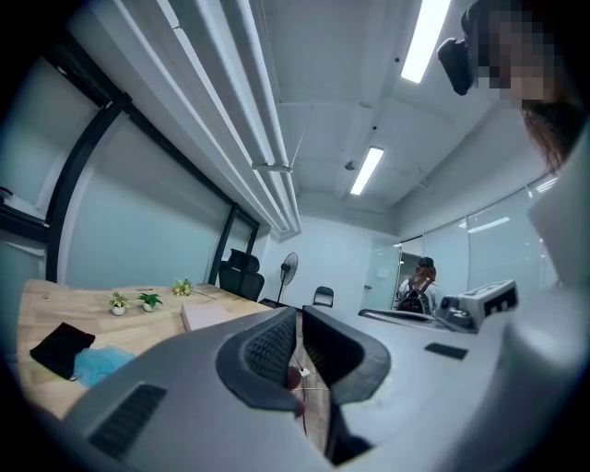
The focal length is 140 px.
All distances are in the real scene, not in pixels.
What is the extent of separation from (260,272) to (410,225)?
3.67 m

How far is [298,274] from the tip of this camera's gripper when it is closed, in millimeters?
3319

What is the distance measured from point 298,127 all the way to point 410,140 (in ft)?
6.31

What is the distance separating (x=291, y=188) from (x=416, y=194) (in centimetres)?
319.5

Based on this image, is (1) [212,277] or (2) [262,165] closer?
(2) [262,165]

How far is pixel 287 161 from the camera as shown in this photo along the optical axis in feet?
3.91

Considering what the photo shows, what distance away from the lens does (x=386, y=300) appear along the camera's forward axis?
291.8 cm

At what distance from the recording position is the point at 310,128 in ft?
6.54

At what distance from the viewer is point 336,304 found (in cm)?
304.3

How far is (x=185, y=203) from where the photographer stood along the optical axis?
45.15 inches

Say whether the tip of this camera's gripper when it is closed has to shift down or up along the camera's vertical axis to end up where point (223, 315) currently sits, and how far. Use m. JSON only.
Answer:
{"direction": "down", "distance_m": 0.363}

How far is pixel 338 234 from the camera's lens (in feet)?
11.38

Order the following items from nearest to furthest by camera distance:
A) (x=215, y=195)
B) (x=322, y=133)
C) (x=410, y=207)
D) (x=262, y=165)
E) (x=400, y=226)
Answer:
(x=262, y=165), (x=215, y=195), (x=322, y=133), (x=410, y=207), (x=400, y=226)

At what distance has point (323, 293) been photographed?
10.158 feet

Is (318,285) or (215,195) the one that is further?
(318,285)

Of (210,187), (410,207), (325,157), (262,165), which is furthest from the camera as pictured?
(410,207)

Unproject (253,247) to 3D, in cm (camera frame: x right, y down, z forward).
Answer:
(-85.2, 18.9, 264.8)

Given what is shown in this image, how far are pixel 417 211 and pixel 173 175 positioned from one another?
14.040ft

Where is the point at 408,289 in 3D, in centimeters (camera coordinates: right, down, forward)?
(116.7, 54.6, 117.2)

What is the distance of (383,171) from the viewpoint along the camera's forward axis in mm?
2480

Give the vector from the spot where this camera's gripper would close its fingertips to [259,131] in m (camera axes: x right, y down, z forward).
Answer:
(-0.308, -0.902, 0.811)

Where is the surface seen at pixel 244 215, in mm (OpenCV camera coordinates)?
(-853, -369, 2149)

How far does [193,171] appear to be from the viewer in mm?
1087

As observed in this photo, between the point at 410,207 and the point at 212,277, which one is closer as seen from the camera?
the point at 212,277

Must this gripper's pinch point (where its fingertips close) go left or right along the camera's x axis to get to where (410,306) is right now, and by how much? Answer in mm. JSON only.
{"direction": "right", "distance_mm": 1112}

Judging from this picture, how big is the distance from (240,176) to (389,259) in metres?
3.70

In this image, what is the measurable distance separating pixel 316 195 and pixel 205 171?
3107mm
